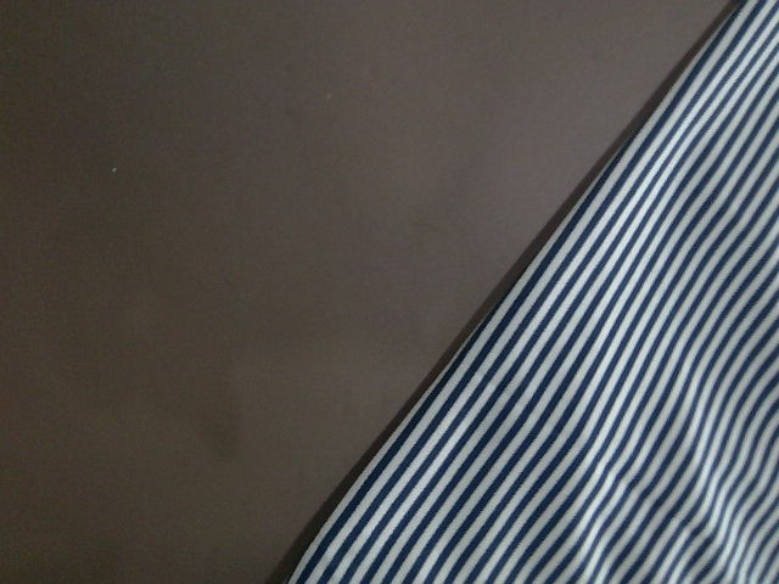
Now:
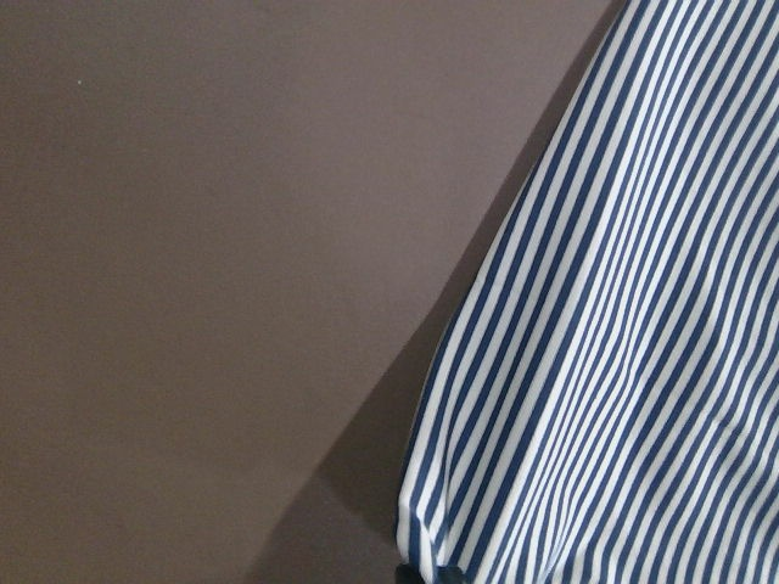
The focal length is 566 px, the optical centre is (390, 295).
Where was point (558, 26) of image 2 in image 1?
[556, 162]
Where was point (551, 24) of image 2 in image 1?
[551, 160]
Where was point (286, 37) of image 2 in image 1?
[305, 153]
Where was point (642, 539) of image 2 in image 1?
out of view
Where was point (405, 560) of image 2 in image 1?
out of view
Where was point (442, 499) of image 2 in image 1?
out of view
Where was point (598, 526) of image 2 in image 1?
out of view
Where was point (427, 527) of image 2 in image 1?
out of view
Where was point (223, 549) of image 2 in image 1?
out of view
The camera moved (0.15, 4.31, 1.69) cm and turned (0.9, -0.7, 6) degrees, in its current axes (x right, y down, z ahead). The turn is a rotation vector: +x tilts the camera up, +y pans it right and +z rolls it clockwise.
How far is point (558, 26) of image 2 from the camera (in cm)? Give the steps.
Match in image 1: (556, 162)
Lens distortion: small
With the camera's turn undone = (556, 162) rotated by (-0.9, 0.7, -6) degrees = (549, 154)
Disparity in y = 154 − 26 = 128 px
Pixels from centre = 154 − 295 = -141 px
Depth = (focal length × move down − pixels from centre × move ahead) / disparity = (566 × 4.31 − (-141) × 1.69) / 128 = (2439.46 − (-238.29)) / 128 = 2677.75 / 128 = 20.9 cm
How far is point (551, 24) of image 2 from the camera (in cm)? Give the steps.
Match in image 1: (551, 160)
Lens distortion: small
With the camera's turn undone = (551, 160) rotated by (-0.9, 0.7, -6) degrees = (543, 152)
Disparity in y = 152 − 24 = 128 px
Pixels from centre = 152 − 295 = -143 px
Depth = (focal length × move down − pixels from centre × move ahead) / disparity = (566 × 4.31 − (-143) × 1.69) / 128 = (2439.46 − (-241.67)) / 128 = 2681.13 / 128 = 20.9 cm
